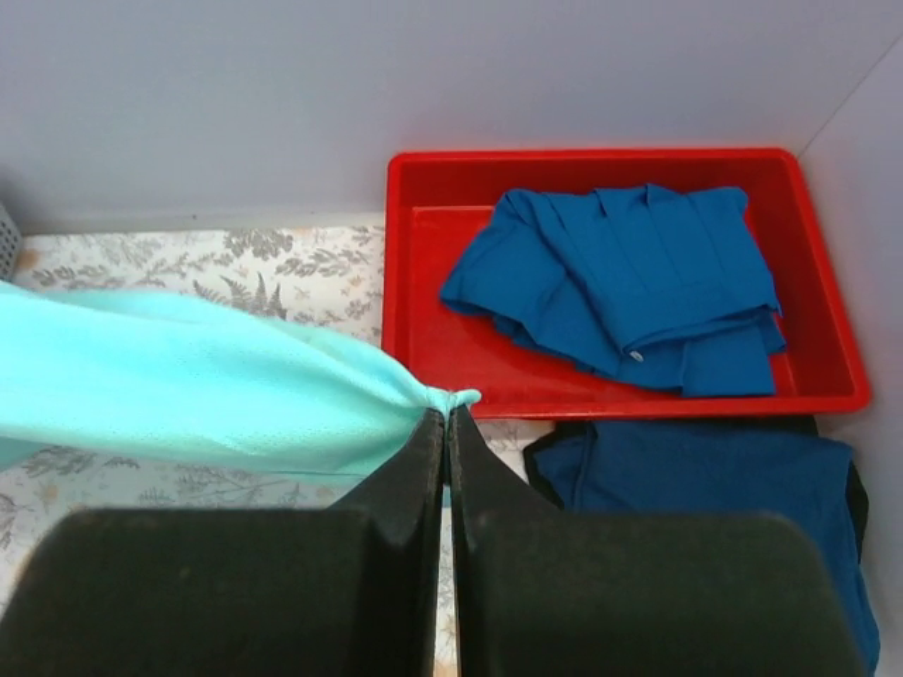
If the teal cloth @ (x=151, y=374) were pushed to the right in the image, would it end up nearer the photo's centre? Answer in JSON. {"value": "yes"}
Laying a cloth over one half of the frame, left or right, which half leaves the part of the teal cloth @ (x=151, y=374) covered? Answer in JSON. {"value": "left"}
